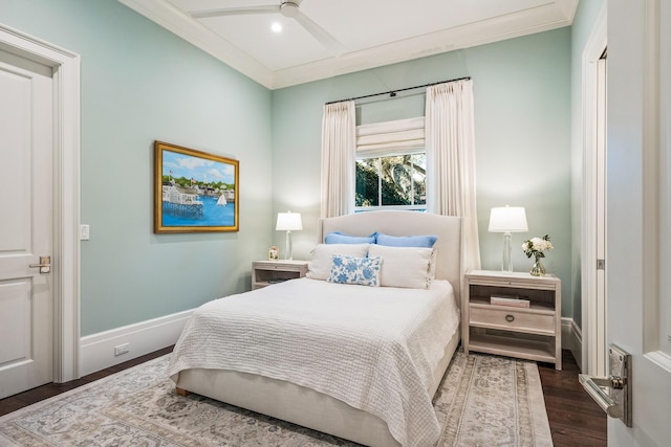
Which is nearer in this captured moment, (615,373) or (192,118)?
(615,373)

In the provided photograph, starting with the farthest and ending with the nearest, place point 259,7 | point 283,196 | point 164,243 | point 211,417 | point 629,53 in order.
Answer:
point 283,196, point 164,243, point 259,7, point 211,417, point 629,53

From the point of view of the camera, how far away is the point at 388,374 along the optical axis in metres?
1.65

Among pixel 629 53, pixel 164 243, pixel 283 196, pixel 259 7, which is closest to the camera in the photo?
pixel 629 53

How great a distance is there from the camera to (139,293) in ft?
10.1

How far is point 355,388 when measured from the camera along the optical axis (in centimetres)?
169

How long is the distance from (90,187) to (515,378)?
3579mm

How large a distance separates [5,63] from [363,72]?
10.7 feet

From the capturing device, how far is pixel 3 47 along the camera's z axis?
227cm

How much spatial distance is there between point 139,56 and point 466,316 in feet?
12.3

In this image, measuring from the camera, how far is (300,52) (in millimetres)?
4066

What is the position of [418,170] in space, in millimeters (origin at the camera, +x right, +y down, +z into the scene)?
(975, -625, 4008)

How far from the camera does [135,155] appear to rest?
119 inches

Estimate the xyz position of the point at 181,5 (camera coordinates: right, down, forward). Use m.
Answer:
(-1.43, -2.04, 3.20)

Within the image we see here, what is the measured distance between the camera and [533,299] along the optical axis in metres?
3.24

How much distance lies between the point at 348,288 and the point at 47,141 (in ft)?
8.31

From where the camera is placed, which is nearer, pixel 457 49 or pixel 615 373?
pixel 615 373

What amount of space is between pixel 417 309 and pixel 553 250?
1.85m

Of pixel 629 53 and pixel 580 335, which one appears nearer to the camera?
pixel 629 53

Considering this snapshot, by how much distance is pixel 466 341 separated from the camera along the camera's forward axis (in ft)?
10.1

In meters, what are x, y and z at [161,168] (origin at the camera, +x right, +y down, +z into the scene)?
(-1.63, -0.52, 3.22)

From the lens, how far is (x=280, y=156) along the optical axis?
4691mm

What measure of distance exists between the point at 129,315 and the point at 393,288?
230cm
